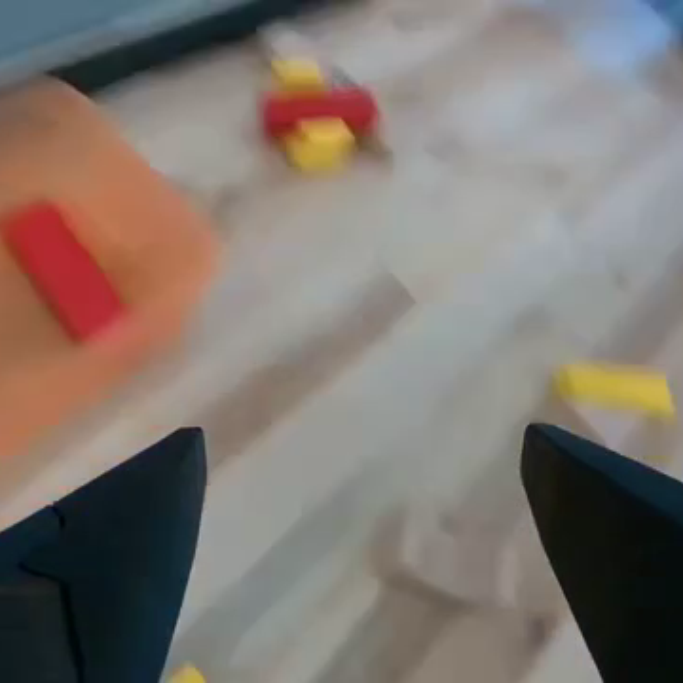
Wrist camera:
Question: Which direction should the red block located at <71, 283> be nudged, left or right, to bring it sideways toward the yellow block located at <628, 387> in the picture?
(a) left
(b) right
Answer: b

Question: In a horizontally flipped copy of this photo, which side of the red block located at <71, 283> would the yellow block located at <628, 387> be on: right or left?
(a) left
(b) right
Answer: a

